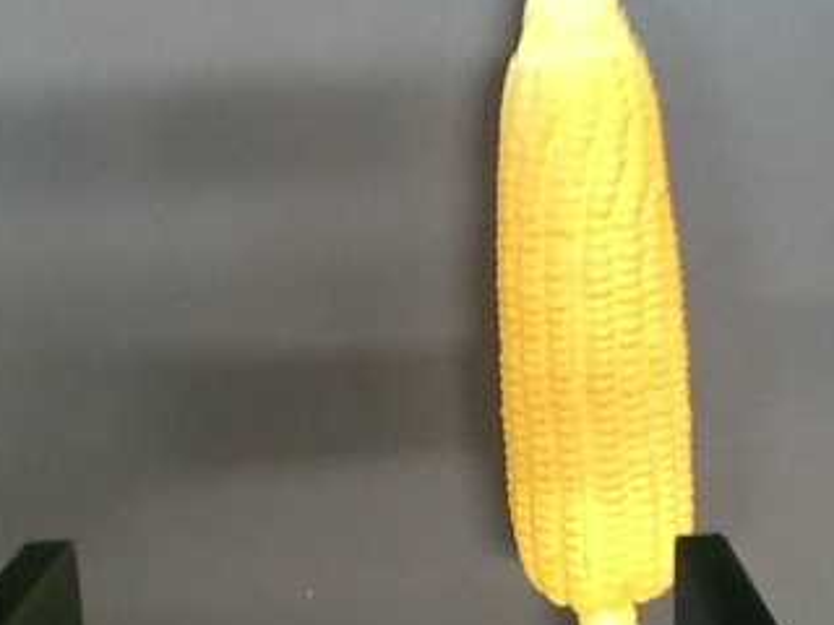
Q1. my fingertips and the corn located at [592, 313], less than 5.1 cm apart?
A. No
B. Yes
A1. A

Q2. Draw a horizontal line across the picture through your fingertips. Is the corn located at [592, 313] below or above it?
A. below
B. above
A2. B

